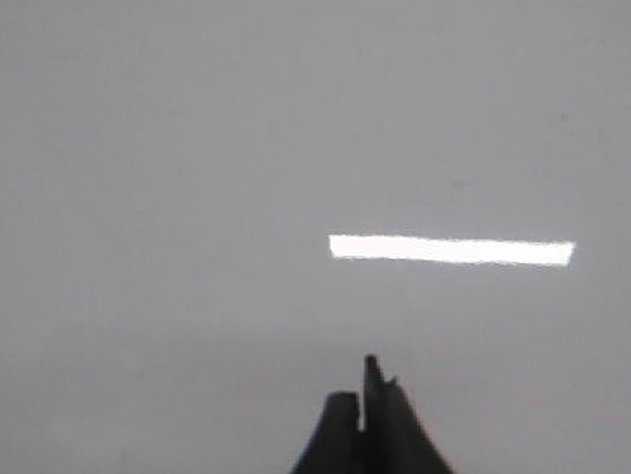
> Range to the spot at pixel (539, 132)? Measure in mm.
320mm
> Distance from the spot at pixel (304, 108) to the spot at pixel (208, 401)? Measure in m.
0.136m
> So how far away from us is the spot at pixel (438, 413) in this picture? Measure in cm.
31.3cm
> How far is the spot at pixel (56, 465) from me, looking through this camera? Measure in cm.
33.1cm
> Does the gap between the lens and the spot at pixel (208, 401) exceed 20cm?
yes
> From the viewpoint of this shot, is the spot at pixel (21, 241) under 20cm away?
no
